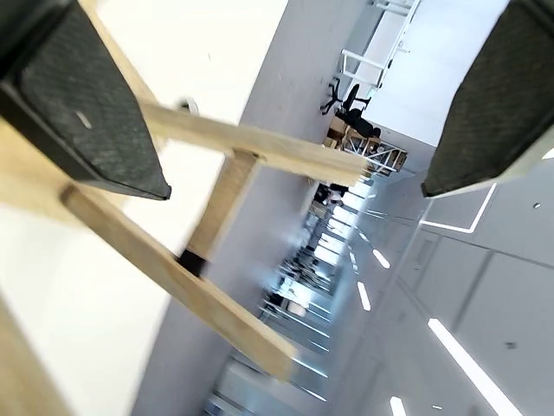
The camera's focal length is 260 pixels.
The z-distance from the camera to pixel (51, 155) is 6 cm.
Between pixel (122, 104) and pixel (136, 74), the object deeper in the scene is pixel (136, 74).
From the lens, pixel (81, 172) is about 6 cm away.
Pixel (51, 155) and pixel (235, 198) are 11 cm apart.
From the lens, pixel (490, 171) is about 6 cm away.
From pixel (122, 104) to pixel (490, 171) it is 10 cm.
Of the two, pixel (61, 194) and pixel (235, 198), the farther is pixel (61, 194).
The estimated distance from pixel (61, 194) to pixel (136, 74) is 11 cm.
